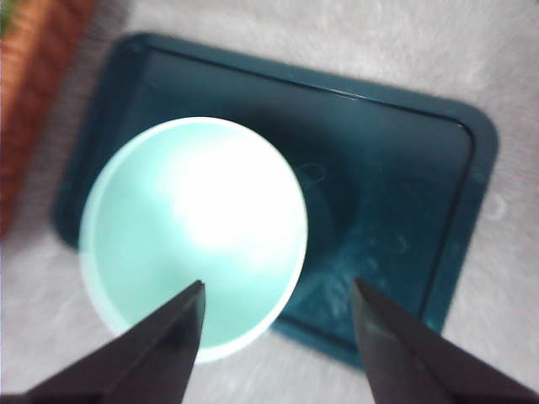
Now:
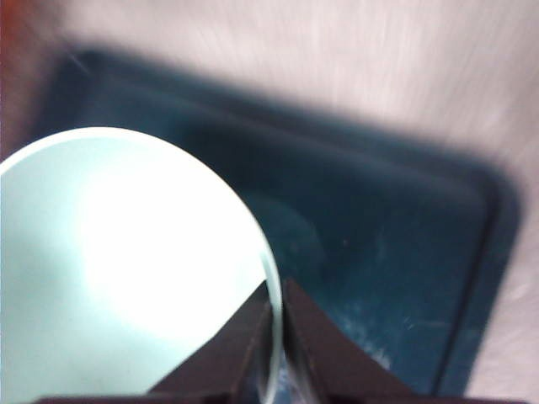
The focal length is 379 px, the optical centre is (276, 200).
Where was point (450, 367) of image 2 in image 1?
[440, 275]
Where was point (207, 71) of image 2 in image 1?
[239, 54]
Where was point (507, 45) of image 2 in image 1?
[479, 21]
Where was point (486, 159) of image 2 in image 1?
[464, 110]
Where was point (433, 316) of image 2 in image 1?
[425, 236]
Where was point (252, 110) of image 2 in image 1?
[275, 82]
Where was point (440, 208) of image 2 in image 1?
[429, 150]
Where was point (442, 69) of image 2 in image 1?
[427, 42]
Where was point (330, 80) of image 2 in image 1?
[338, 56]
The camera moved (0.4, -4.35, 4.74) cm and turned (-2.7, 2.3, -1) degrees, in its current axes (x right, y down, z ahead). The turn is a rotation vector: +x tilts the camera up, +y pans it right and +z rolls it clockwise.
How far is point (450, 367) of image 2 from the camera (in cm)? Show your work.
Same point in image 1: (440, 275)
Lens distortion: small
With the camera's turn undone = (440, 275) rotated by (2.7, -2.3, 1) degrees = (420, 258)
Disparity in y = 258 - 367 = -109 px
Pixels from centre = 258 - 200 = 58 px
Depth = (focal length * move down - pixels from centre * move ahead) / disparity = (379 * (-4.35) - 58 * 4.74) / (-109) = (-1648.65 - 274.92) / (-109) = -1923.57 / (-109) = 17.6 cm
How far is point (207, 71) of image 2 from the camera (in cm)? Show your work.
Same point in image 1: (239, 54)
Lens distortion: small
With the camera's turn undone = (239, 54) rotated by (2.7, -2.3, 1) degrees = (225, 32)
Disparity in y = 32 - 71 = -39 px
Pixels from centre = 32 - 200 = -168 px
Depth = (focal length * move down - pixels from centre * move ahead) / disparity = (379 * (-4.35) - (-168) * 4.74) / (-39) = (-1648.65 - (-796.32)) / (-39) = -852.33 / (-39) = 21.9 cm
